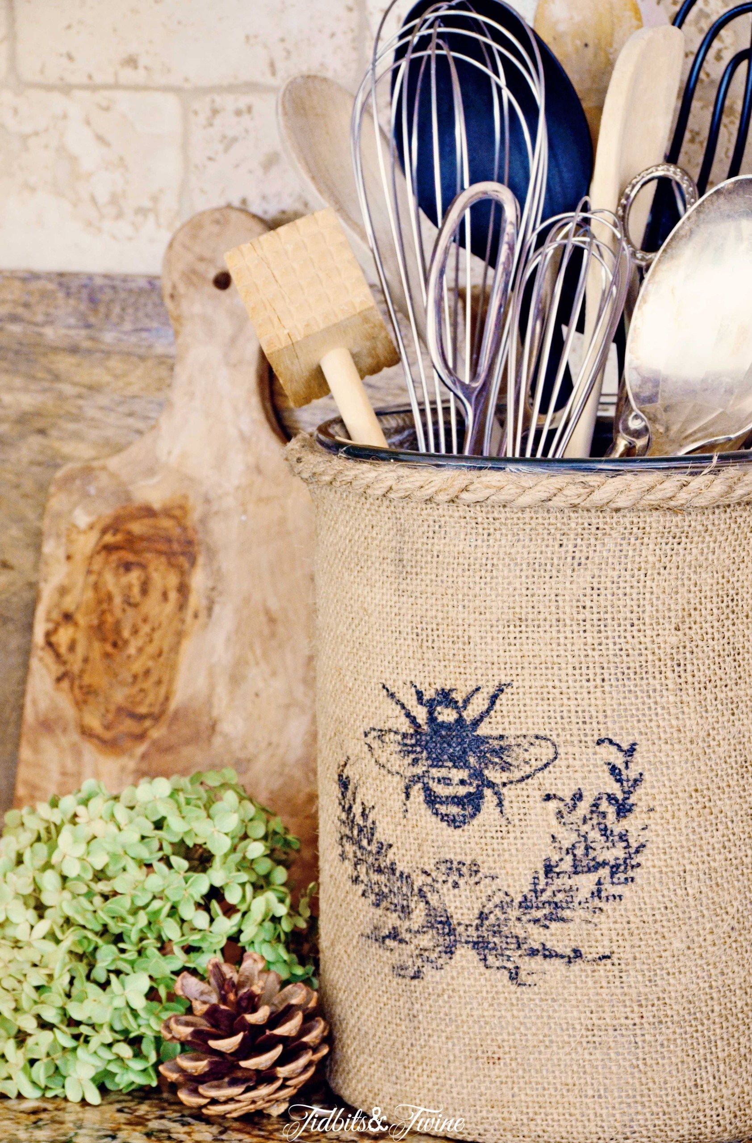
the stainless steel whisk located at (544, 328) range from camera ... 62.2 cm
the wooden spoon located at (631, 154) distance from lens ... 58.3 cm
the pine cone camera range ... 55.9 cm
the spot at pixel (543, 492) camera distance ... 51.3 cm
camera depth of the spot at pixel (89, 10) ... 72.3 cm
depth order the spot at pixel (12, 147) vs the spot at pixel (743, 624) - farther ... The spot at pixel (12, 147)
